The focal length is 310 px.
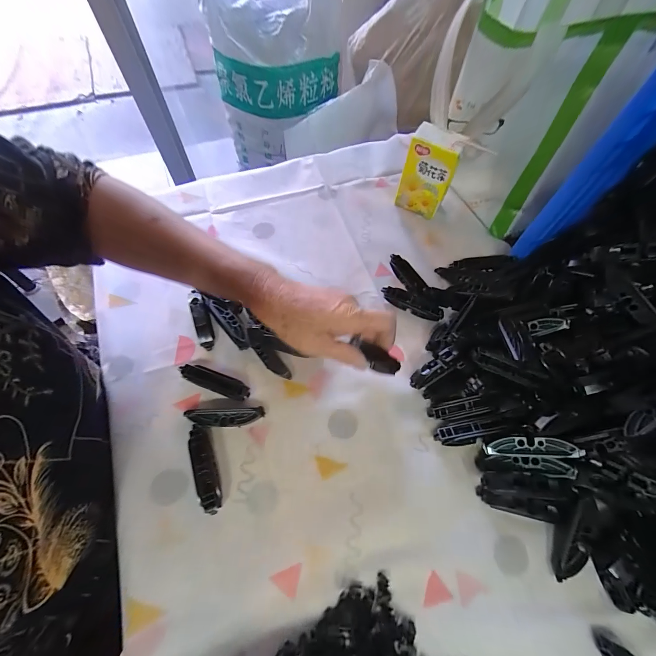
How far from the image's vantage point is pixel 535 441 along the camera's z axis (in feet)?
0.945

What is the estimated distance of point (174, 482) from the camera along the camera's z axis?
299 millimetres

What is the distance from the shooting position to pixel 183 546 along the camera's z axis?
0.276 metres

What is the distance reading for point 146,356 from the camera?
353 mm

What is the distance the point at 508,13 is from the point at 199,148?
1.398 meters

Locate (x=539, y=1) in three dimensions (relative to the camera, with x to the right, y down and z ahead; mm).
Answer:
(241, -370, 348)

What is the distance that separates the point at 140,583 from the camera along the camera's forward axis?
26.2cm

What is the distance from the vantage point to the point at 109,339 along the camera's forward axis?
0.363 meters

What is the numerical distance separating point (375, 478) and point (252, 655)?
0.169 metres

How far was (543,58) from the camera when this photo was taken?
0.298 m

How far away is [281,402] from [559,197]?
37.0 cm

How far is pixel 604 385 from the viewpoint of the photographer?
0.279 m

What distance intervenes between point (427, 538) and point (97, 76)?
238.4 centimetres

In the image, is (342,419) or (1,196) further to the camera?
(342,419)

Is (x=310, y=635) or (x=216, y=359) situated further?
(x=216, y=359)

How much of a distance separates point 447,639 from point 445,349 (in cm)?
25.4

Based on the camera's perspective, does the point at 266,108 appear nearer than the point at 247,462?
No

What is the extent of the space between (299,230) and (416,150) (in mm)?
186

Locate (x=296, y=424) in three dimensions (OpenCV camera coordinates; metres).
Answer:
(-0.034, 0.104, 0.330)

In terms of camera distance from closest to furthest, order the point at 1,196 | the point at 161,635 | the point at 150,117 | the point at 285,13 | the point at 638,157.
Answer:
the point at 1,196
the point at 161,635
the point at 638,157
the point at 285,13
the point at 150,117

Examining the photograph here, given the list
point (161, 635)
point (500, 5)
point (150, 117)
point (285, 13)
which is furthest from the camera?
point (150, 117)

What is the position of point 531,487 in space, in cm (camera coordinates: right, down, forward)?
(18.6, 14.6, 28.0)

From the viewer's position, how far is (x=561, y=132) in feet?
1.176
